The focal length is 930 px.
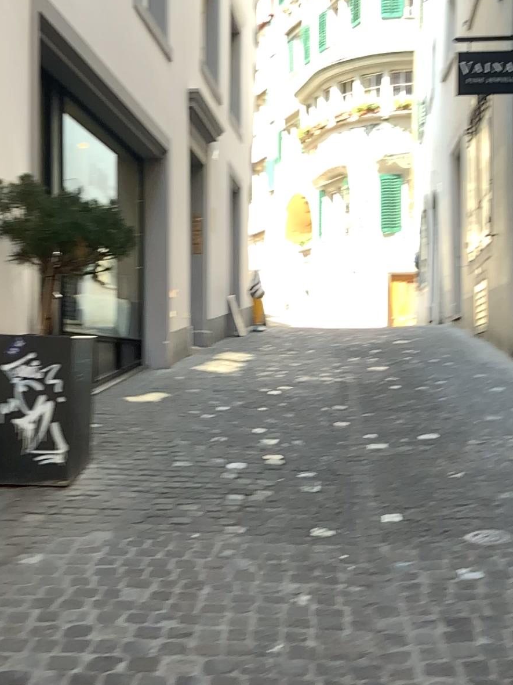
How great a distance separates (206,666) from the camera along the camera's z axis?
269 centimetres

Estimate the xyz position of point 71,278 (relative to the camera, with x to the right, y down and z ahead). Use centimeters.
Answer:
(-99, -34, 498)

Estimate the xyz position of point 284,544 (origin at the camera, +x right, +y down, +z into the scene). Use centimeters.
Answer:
(11, 83, 380)

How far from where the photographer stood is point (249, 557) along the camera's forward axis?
11.9 feet

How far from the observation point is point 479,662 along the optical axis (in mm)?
2710

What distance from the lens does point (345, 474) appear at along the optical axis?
494 cm

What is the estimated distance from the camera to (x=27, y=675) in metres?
2.63

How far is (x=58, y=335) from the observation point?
4.75 m

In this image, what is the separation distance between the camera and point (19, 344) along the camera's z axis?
4697 mm

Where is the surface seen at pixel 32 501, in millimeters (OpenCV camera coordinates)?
(-1067, 753, 4430)

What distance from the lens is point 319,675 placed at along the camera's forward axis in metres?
2.65

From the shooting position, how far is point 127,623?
2.99 meters

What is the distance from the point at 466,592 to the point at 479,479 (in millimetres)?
1558
